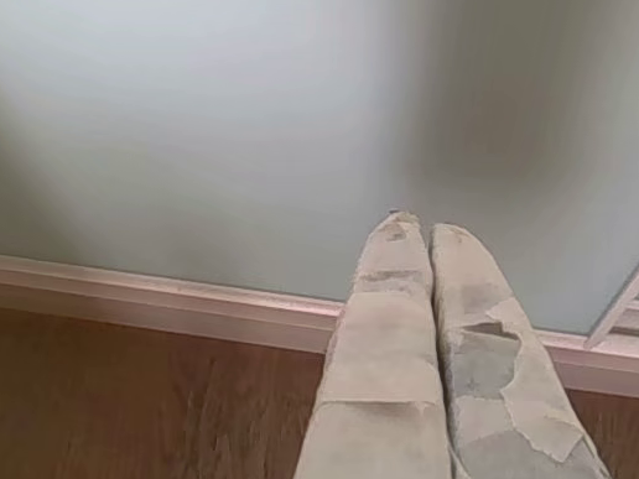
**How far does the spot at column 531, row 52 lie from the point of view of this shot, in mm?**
The camera is 397 millimeters from the spot at column 531, row 52.

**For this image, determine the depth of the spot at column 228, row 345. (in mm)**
Somewhere near 784 millimeters.

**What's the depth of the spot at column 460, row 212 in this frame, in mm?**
It's roughly 533 millimeters from the lens.

